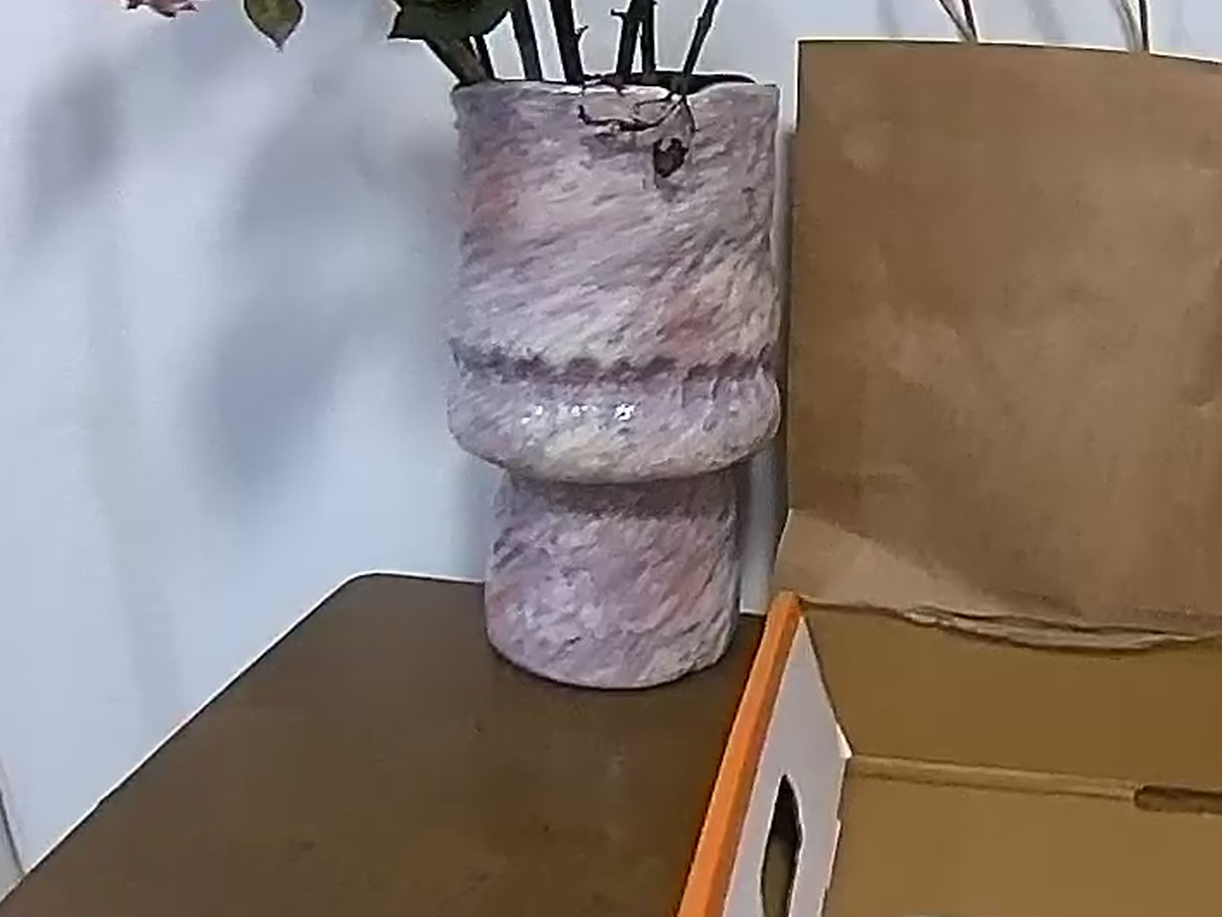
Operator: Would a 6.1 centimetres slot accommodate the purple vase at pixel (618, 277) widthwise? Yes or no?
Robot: No.
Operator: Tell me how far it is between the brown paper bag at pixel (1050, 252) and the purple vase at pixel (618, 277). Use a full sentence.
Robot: A string stretched from the brown paper bag at pixel (1050, 252) to the purple vase at pixel (618, 277) would measure 16.6 centimetres.
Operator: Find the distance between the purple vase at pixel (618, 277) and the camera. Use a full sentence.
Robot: The purple vase at pixel (618, 277) appears at a camera distance of 44.8 centimetres.
